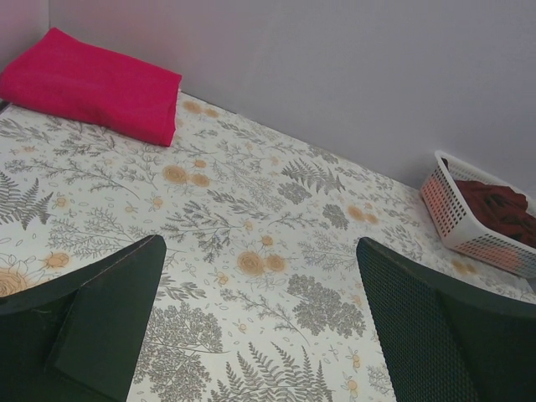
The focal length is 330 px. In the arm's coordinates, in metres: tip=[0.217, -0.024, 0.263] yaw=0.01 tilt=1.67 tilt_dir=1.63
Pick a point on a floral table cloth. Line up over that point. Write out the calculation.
Floral table cloth: at (261, 317)
Spot straight below the gripper: (144, 394)
Error right in the picture ≈ 0.120 m
Error up in the picture ≈ 0.103 m
Picture right, in the arm's axes = (cos(yaw), sin(yaw)) = (cos(0.01), sin(0.01)) = (1.000, 0.010)
Picture up, in the arm's axes = (-sin(yaw), cos(yaw)) = (-0.010, 1.000)
Move = error right × picture right + error up × picture up = 0.120 × (1.000, 0.010) + 0.103 × (-0.010, 1.000) = (0.119, 0.104) m
Target = tip + move = (0.217, -0.024) + (0.119, 0.104) = (0.336, 0.080) m
Length of the move = √(0.119² + 0.104²) = 0.158 m
Already lined up (within 0.02 m)? 0.158 ≥ 0.02, so no
